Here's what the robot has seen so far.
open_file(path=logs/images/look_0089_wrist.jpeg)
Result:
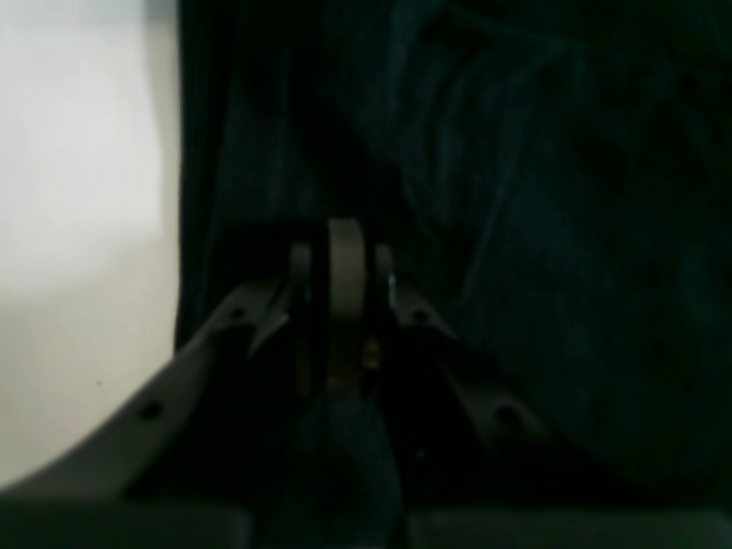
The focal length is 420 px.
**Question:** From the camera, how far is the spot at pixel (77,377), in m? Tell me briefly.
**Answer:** 0.117 meters from the camera.

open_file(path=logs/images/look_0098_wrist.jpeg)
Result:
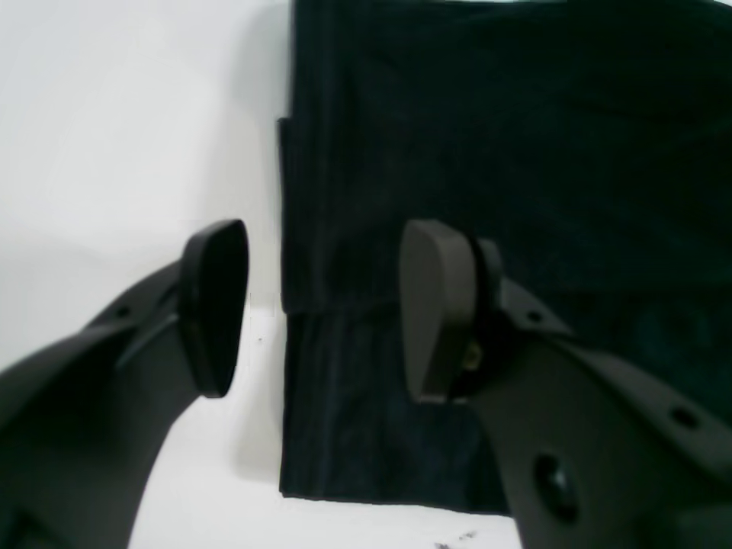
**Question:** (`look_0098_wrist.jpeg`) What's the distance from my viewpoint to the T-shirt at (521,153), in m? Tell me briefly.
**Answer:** Estimated at 0.216 meters.

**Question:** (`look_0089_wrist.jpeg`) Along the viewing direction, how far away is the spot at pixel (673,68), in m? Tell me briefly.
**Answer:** That's 0.159 meters.

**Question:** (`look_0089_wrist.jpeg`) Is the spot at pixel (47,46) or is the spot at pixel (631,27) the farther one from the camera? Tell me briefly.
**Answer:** The spot at pixel (631,27) is farther.

